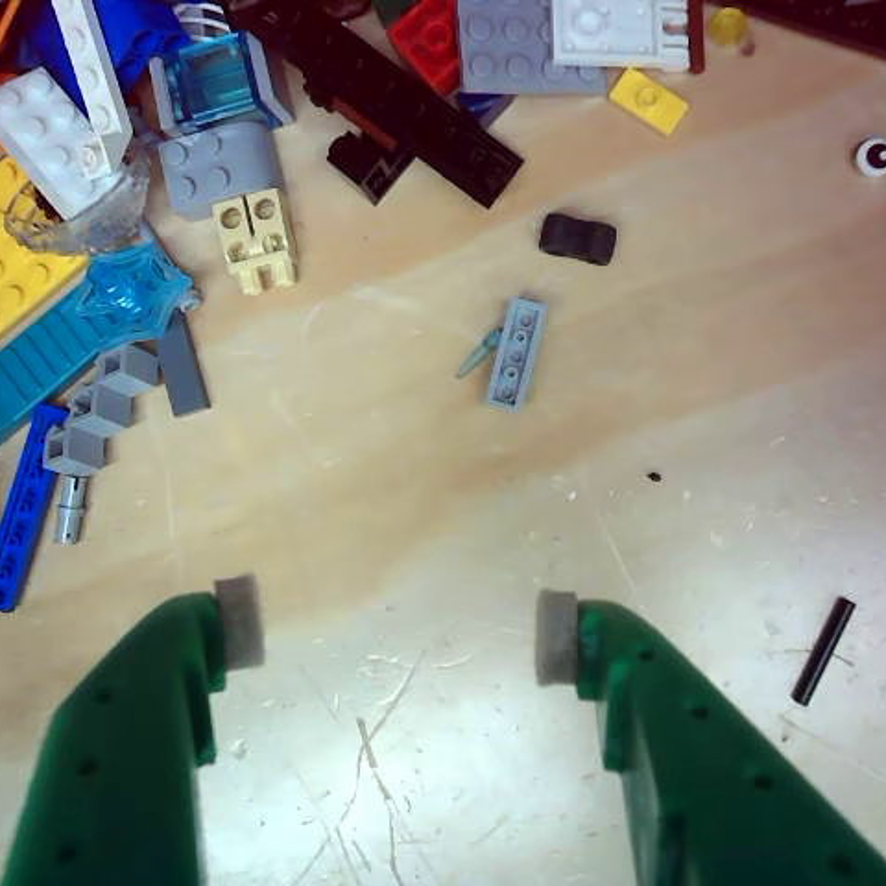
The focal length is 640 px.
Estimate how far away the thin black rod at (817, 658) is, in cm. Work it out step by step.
Actual span ~ 3.1 cm
Edges: (797, 700), (848, 600)
Span in pixels = sqrt((848 - 797)**2 + (700 - 600)**2) = 112 px
Depth = focal length * actual span / span in pixels = 640 * 3.1 / 112 = 17.7 cm
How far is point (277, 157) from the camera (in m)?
0.189
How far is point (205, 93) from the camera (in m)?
0.176
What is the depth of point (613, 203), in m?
0.183
